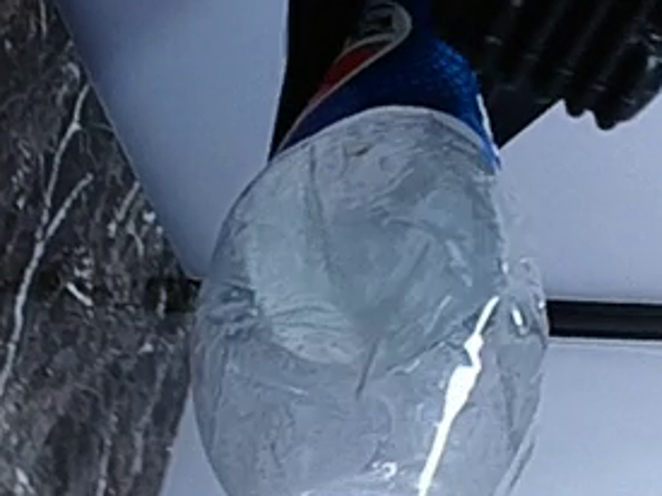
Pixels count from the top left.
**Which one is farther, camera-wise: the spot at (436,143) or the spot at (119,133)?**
the spot at (119,133)

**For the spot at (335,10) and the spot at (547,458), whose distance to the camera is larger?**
the spot at (547,458)

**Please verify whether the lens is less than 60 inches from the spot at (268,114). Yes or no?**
yes

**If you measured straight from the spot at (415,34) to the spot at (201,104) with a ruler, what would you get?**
21.5 inches

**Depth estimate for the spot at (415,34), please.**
6.2 inches

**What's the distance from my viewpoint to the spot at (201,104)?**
26.9 inches

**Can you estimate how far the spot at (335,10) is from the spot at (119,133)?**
23.2 inches

